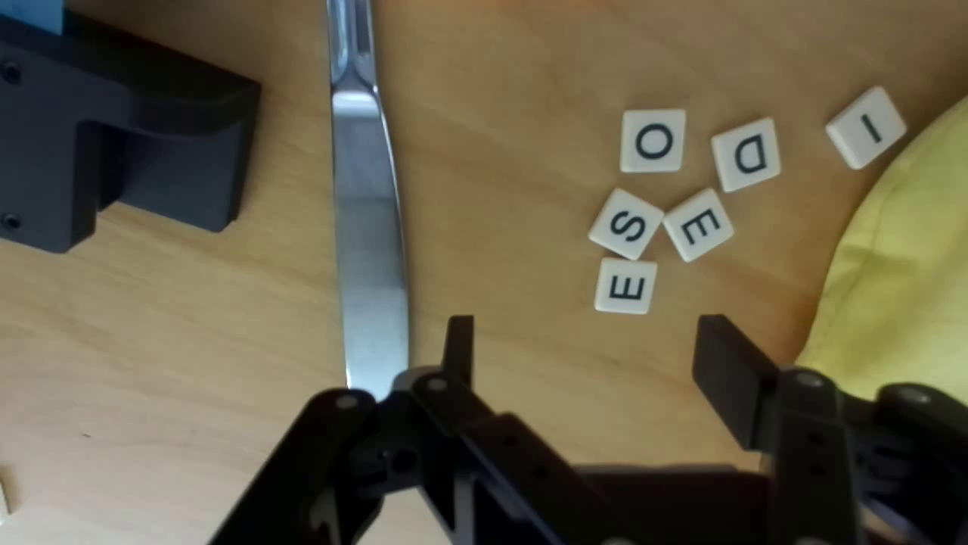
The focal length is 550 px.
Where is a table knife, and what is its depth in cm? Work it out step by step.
Location: (370, 249)
Edges: (333, 201), (398, 195)
Apparent size = sqrt((398 - 333)^2 + (201 - 195)^2) = 65 px
True size ≈ 2.0 cm
Depth = focal length * true size / apparent size = 550 * 2.0 / 65 = 16.9 cm
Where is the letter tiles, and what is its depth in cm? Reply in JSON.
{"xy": [625, 225], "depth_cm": 17.9}
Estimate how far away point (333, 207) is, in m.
0.17
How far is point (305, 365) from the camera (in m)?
0.19
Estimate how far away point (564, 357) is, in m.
0.20
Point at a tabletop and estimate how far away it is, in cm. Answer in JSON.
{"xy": [491, 189], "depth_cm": 17.4}
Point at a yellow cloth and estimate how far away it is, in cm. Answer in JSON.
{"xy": [908, 280], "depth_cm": 17.1}
